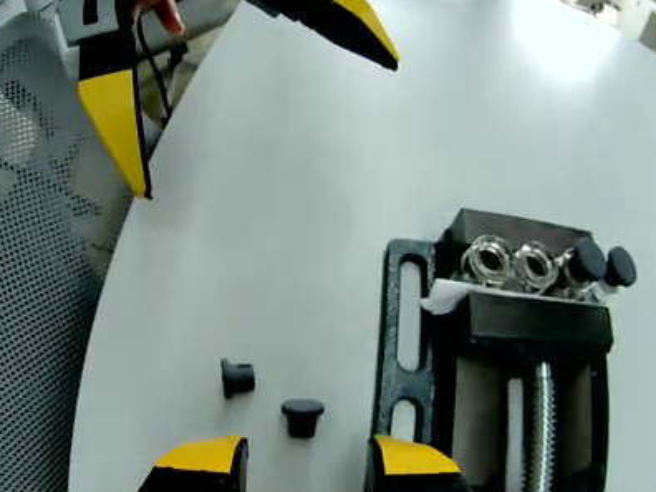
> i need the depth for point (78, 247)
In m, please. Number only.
0.206
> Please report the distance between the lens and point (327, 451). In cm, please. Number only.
13.8
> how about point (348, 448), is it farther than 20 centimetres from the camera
Nope.
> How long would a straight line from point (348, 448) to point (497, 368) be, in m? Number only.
0.075
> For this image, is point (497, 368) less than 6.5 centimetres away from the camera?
Nope.
